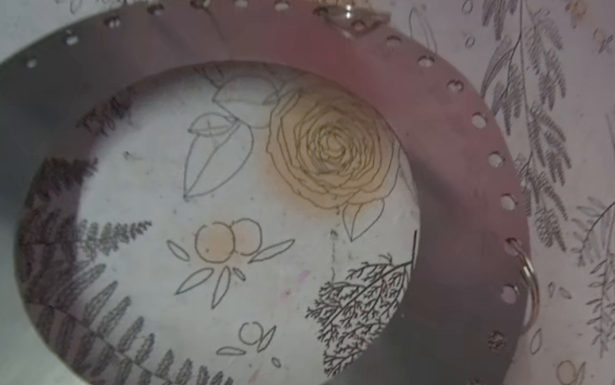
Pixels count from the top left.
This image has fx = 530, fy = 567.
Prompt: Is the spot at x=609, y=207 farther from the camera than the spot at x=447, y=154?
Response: Yes

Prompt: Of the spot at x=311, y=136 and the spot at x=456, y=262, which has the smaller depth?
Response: The spot at x=456, y=262

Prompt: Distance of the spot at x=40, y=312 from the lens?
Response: Around 0.136 m

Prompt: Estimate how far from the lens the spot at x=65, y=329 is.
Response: Around 0.136 m

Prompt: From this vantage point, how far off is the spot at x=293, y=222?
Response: Around 0.154 m

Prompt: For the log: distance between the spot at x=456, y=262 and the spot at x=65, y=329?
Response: Around 0.097 m

